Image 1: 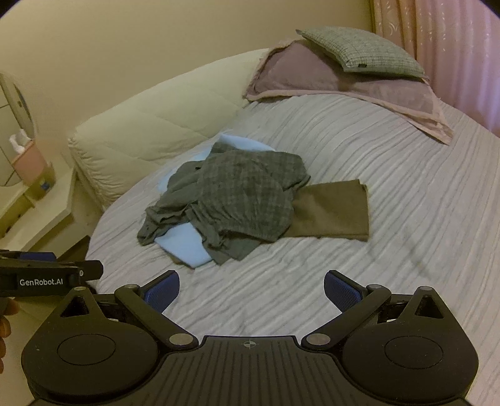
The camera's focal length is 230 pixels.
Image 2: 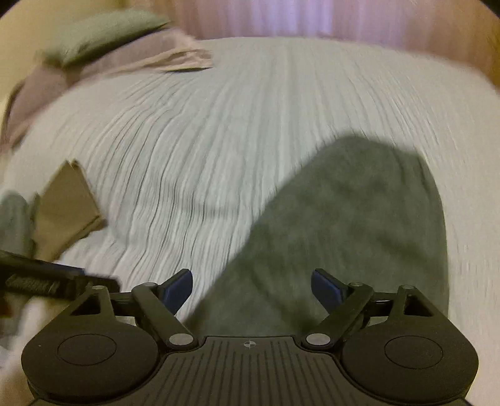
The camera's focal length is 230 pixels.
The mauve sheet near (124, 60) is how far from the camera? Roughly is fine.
47cm
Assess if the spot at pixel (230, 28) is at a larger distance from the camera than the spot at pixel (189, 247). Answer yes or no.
yes
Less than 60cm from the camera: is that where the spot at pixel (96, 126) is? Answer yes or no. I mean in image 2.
yes
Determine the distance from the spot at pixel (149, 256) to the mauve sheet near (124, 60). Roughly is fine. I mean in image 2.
59cm
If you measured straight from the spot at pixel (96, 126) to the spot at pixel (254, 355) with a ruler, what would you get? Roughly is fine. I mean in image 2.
36cm
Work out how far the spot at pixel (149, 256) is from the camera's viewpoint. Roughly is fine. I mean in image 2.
21cm
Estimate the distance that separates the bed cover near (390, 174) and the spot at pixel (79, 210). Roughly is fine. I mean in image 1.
92cm
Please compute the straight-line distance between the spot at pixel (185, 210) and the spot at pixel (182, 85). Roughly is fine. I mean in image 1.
54cm
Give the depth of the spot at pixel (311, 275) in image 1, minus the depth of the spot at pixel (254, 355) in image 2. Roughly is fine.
34cm
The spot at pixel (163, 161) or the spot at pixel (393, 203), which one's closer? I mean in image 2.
the spot at pixel (393, 203)
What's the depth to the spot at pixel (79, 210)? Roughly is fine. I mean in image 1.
68cm
